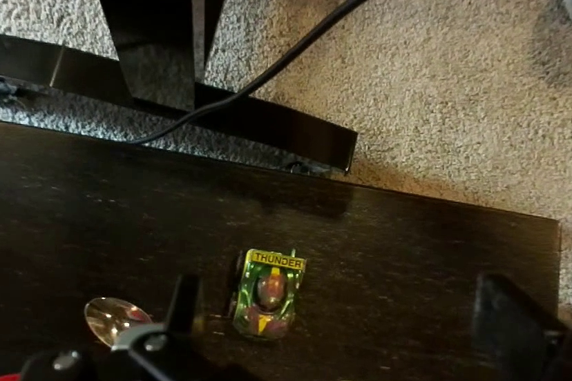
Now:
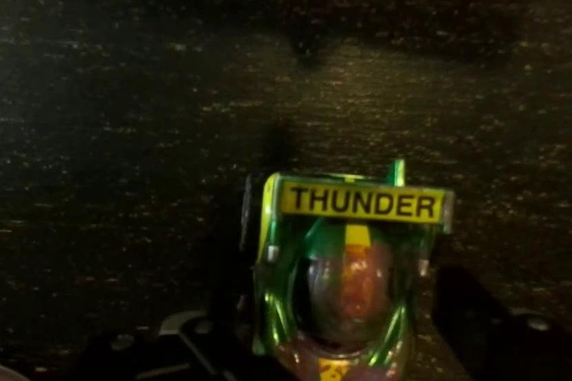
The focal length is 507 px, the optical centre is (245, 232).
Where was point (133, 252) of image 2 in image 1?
[193, 274]
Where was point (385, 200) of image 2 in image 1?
[285, 260]
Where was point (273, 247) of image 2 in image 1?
[247, 272]
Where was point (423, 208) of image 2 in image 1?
[297, 264]
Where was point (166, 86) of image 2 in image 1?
[214, 213]
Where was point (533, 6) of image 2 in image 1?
[352, 201]
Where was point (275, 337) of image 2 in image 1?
[244, 305]
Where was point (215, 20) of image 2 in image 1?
[235, 192]
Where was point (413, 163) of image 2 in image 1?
[303, 252]
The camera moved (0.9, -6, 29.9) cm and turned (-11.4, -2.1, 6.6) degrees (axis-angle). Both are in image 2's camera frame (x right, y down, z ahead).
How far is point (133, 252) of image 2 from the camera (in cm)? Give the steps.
Same point in image 1: (193, 274)
Lens distortion: small
Corrected for the turn = (193, 274) rotated by (11.4, 2.1, -6.6) degrees = (211, 178)
Parallax in x = 211 − 133 = 78 px
Pixels from centre = 211 − 245 = -34 px
Depth = (focal length × move right − pixels from centre × move ahead) / parallax = (507 × 0.9 − (-34) × 29.9) / 78 = (456.3 − (-1016.6)) / 78 = 1472.9 / 78 = 18.9 cm
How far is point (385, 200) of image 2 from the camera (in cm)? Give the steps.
Same point in image 1: (285, 260)
Lens distortion: small
Corrected for the turn = (285, 260) rotated by (11.4, 2.1, -6.6) degrees = (301, 153)
Parallax in x = 301 − 385 = -84 px
Pixels from centre = 301 − 245 = 56 px
Depth = (focal length × move right − pixels from centre × move ahead) / parallax = (507 × 0.9 − 56 × 29.9) / (-84) = (456.3 − 1674.4) / (-84) = -1218.1 / (-84) = 14.5 cm
